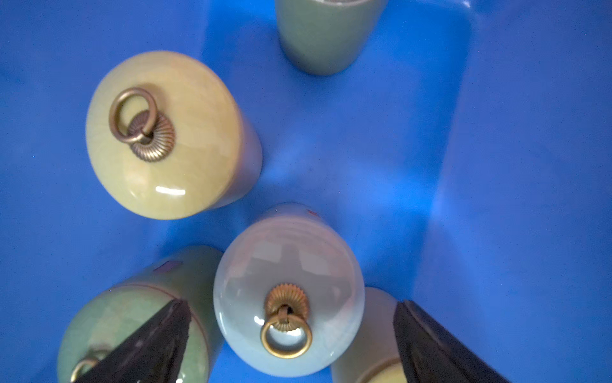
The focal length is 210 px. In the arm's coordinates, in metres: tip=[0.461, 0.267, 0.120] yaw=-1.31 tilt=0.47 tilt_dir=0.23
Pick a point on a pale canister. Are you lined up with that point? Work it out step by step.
Pale canister: at (285, 258)
Spot straight below the gripper: (296, 303)
Offset right in the image ≈ -0.006 m
Offset up in the image ≈ 0.019 m
Image right, in the arm's axes = (cos(yaw), sin(yaw)) = (cos(-1.31), sin(-1.31)) = (0.258, -0.966)
Image up, in the arm's axes = (-sin(yaw), cos(yaw)) = (0.966, 0.258)
Move = offset right * image right + offset up * image up = -0.006 * (0.258, -0.966) + 0.019 * (0.966, 0.258) = (0.017, 0.011) m
Goal = tip + move = (0.461, 0.267) + (0.017, 0.011) = (0.478, 0.278) m
Distance to move = sqrt(0.017^2 + 0.011^2) = 0.02025 m
Lined up (within 0.02 m)? 0.02025 >= 0.02, so no
